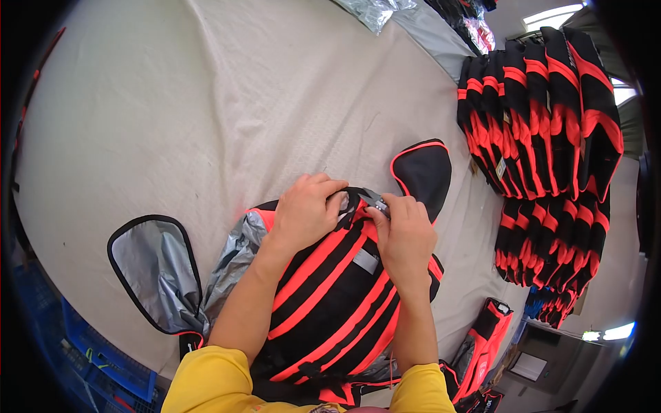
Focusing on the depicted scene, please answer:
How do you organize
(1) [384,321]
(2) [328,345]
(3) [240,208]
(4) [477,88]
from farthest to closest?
(4) [477,88], (1) [384,321], (3) [240,208], (2) [328,345]

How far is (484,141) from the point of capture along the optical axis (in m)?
0.517

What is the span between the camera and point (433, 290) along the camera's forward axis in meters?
0.483

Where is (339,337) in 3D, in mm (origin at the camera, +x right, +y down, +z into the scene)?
(15, 227, 309)

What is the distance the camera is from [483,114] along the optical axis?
492 millimetres

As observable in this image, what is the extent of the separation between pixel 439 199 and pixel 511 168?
0.376 metres

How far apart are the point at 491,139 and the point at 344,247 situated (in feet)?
1.888

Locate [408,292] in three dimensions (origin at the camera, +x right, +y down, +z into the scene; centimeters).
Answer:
(11.3, 12.8, 27.4)

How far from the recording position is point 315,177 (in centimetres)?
33.6

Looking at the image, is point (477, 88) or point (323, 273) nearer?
point (323, 273)

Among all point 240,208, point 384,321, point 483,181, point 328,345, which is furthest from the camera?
point 483,181

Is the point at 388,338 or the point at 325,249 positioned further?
the point at 388,338

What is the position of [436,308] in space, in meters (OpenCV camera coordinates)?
(0.336, 0.333, 0.553)

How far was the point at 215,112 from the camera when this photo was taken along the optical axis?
31.3 centimetres

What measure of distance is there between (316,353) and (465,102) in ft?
2.618

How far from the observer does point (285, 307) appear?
12.91 inches

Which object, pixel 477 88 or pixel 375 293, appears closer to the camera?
pixel 375 293

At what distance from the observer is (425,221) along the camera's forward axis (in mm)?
292

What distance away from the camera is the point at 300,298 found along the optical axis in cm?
33.4

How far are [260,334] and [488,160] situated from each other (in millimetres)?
806

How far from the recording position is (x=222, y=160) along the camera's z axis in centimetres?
32.8

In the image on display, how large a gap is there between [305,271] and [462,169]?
556mm

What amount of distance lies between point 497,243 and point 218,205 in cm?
101.3
